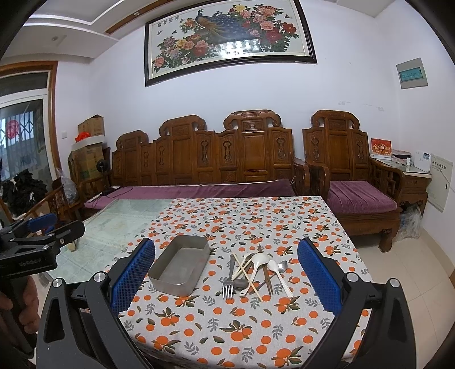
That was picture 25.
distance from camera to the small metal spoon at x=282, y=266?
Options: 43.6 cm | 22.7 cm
43.6 cm
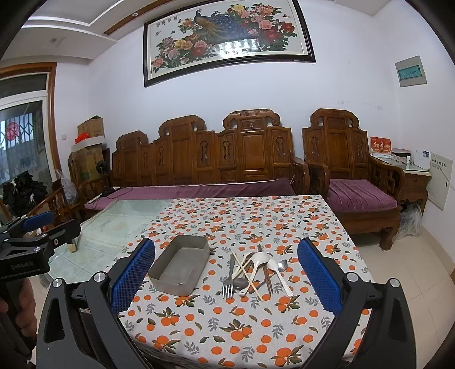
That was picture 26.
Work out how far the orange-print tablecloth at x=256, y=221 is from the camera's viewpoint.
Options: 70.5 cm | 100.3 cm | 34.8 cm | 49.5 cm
70.5 cm
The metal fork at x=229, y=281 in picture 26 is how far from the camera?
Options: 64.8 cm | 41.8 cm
41.8 cm
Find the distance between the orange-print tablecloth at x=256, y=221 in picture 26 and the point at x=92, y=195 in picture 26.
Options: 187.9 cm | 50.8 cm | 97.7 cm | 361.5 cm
187.9 cm
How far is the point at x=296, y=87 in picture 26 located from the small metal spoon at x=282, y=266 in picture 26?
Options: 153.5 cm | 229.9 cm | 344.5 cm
153.5 cm
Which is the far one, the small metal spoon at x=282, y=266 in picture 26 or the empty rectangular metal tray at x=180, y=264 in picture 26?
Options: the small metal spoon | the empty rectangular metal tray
the empty rectangular metal tray
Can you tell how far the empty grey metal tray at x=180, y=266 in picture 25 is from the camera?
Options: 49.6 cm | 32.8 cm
49.6 cm
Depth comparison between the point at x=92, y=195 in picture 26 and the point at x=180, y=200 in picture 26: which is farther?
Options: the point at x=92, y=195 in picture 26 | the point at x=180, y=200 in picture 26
the point at x=92, y=195 in picture 26
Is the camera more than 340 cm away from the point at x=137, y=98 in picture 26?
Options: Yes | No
No
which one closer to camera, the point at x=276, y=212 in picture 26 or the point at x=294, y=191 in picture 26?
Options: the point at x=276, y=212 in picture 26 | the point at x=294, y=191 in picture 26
the point at x=276, y=212 in picture 26
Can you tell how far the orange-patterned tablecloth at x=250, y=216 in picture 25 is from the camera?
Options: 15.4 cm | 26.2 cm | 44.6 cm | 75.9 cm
75.9 cm
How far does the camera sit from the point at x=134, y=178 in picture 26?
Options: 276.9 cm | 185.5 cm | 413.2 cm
185.5 cm
